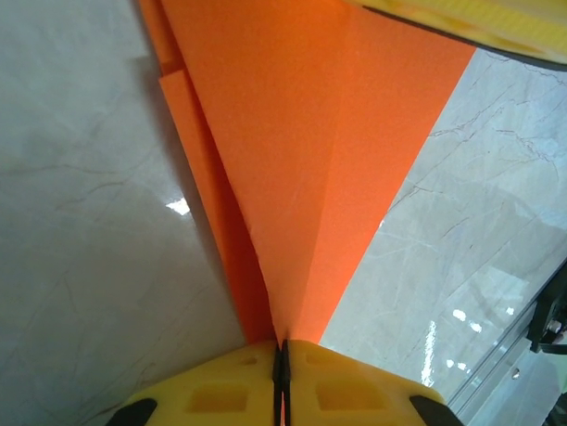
### Let me know the depth of point 99,270.
about 57 mm

### Estimate how far from the lens point 376,327 is.
about 126 mm

### Depth estimate for point 496,221, please.
about 167 mm

### Find the depth of point 358,26.
about 73 mm

